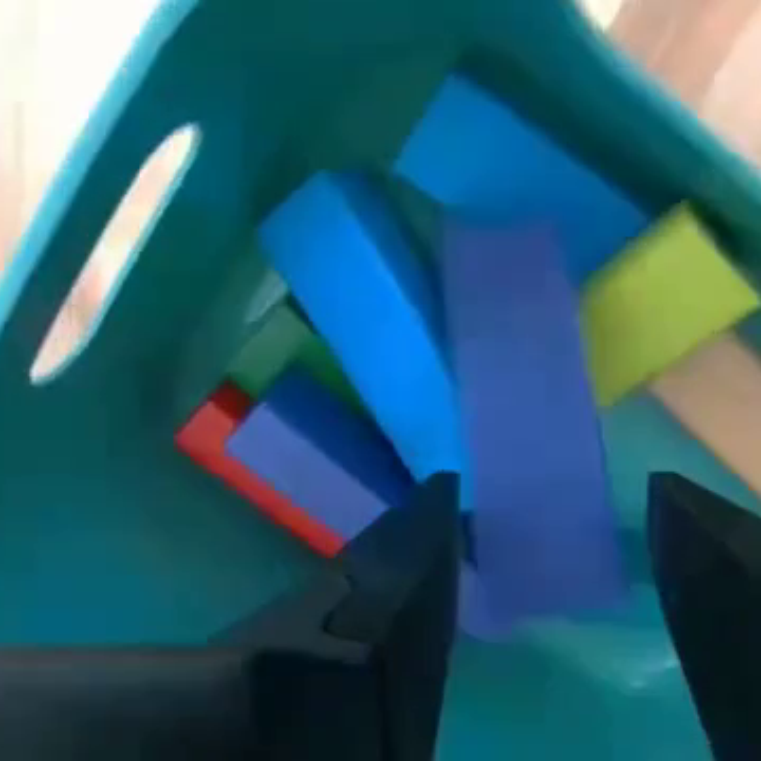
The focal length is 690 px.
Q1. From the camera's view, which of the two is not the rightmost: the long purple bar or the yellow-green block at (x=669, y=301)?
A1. the long purple bar

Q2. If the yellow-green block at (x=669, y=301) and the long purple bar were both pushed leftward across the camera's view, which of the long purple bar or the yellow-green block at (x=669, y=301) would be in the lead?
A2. the long purple bar

